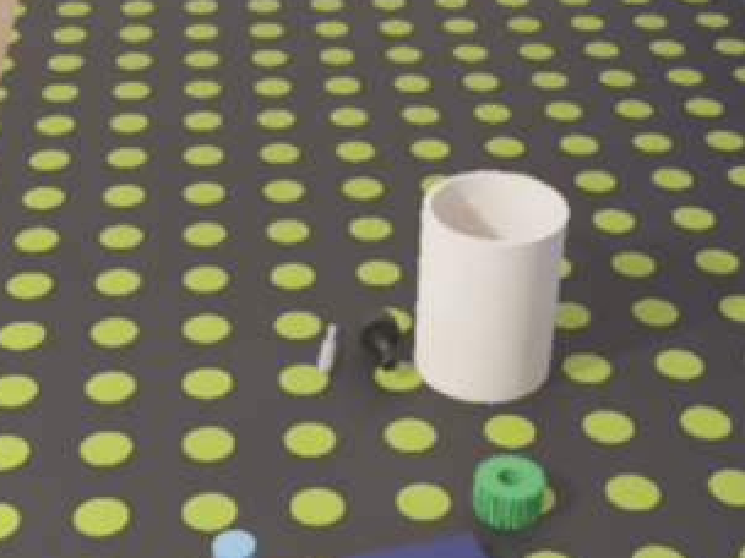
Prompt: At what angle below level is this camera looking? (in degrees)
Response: 33

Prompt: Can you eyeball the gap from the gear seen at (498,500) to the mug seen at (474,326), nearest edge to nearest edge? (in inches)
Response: 2.6

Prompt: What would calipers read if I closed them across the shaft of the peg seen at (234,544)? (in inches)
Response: 0.7

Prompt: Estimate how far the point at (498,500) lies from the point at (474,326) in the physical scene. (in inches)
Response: 4.1

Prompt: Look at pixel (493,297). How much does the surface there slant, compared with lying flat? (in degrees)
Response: 90

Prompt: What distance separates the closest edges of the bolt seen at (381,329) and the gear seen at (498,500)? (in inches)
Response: 3.7

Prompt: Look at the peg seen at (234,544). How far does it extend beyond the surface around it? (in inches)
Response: 1.6

